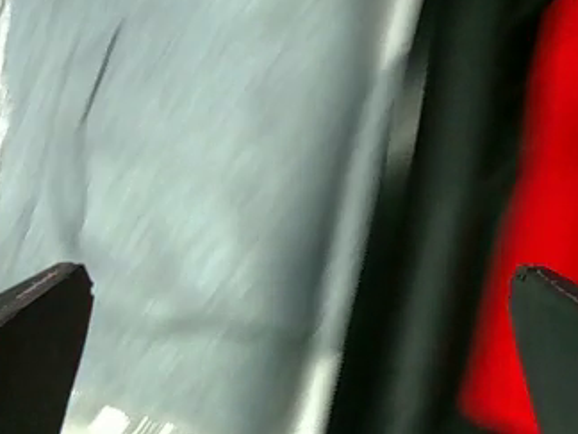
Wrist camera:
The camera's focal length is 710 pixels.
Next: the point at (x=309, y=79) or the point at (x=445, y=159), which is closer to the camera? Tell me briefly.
The point at (x=445, y=159).
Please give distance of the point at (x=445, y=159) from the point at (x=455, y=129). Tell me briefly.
My estimate is 1.4 cm.
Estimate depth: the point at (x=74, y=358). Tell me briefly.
The camera is 14.4 cm from the point at (x=74, y=358).
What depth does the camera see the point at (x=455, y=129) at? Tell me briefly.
Looks like 30.1 cm.
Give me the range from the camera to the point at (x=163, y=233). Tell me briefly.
About 38.0 cm.
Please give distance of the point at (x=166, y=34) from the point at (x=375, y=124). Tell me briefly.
Around 13.1 cm, point to point.
